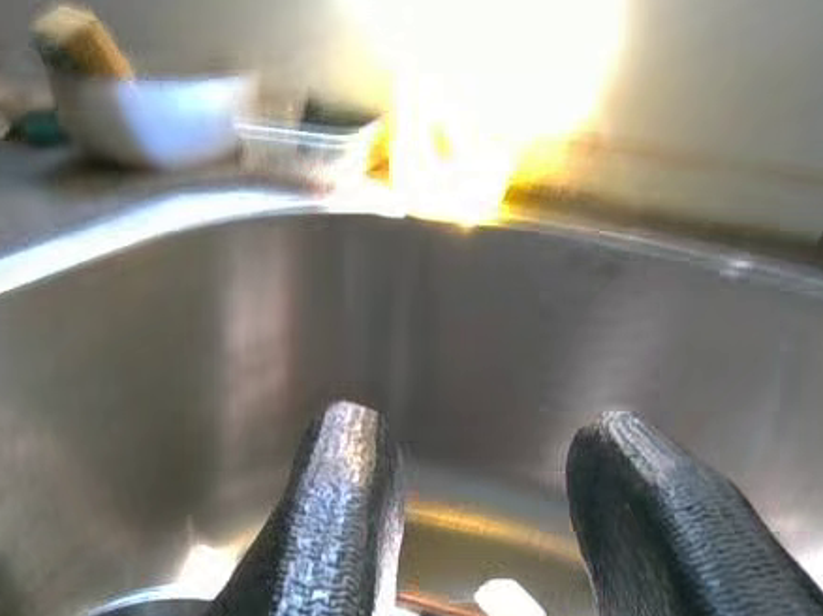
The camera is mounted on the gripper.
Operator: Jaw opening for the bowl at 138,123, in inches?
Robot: 2.2
